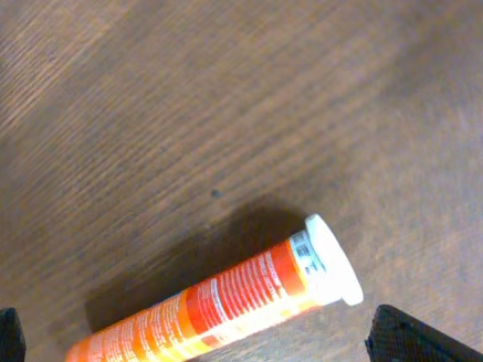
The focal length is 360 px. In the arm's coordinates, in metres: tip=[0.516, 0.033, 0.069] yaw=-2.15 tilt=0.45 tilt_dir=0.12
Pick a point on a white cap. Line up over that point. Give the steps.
White cap: at (323, 238)
Spot straight below the gripper: (234, 272)
Offset right in the picture ≈ 0.032 m
Offset up in the picture ≈ 0.016 m
Picture right, in the arm's axes = (cos(yaw), sin(yaw)) = (cos(-2.15), sin(-2.15)) = (-0.547, -0.837)
Picture up, in the arm's axes = (-sin(yaw), cos(yaw)) = (0.837, -0.547)
Move = offset right × picture right + offset up × picture up = 0.032 × (-0.547, -0.837) + 0.016 × (0.837, -0.547) = (-0.004, -0.036) m
New position = tip + move = (0.516, 0.033) + (-0.004, -0.036) = (0.512, -0.003) m
Distance to move = √((-0.004)² + (-0.036)²) = 0.036 m
Lined up before the move (within 0.02 m)? 0.036 ≥ 0.02, so no
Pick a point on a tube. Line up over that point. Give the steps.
Tube: at (298, 276)
Spot straight below the gripper: (234, 272)
Offset right in the picture ≈ 0.024 m
Offset up in the picture ≈ 0.003 m
Picture right, in the arm's axes = (cos(yaw), sin(yaw)) = (cos(-2.15), sin(-2.15)) = (-0.547, -0.837)
Picture up, in the arm's axes = (-sin(yaw), cos(yaw)) = (0.837, -0.547)
Move = offset right × picture right + offset up × picture up = 0.024 × (-0.547, -0.837) + 0.003 × (0.837, -0.547) = (-0.011, -0.022) m
New position = tip + move = (0.516, 0.033) + (-0.011, -0.022) = (0.505, 0.011) m
Distance to move = √((-0.011)² + (-0.022)²) = 0.025 m
Lined up before the move (within 0.02 m)? 0.025 ≥ 0.02, so no
